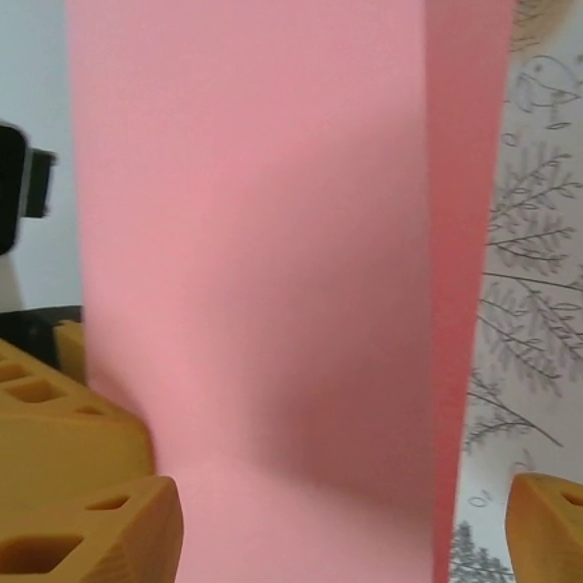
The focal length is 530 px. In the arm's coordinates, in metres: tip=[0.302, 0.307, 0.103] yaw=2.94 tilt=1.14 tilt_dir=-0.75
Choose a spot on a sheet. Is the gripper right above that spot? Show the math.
Sheet: pixel (262, 256)
Going straight down, the gripper lands at: (344, 501)
Gap right in the image: about -0.004 m
Gap up in the image: about 0.043 m
Image right, in the arm's axes = (cos(yaw), sin(yaw)) = (cos(2.94), sin(2.94)) = (-0.980, 0.200)
Image up, in the arm's axes = (-sin(yaw), cos(yaw)) = (-0.200, -0.980)
Move = gap right * image right + gap up * image up = -0.004 * (-0.980, 0.200) + 0.043 * (-0.200, -0.980) = (-0.005, -0.043) m
New position = tip + move = (0.302, 0.307) + (-0.005, -0.043) = (0.297, 0.264) m
Length of the move = sqrt((-0.005)^2 + (-0.043)^2) = 0.043 m
Lined up (within 0.02 m)? 0.043 >= 0.02, so no
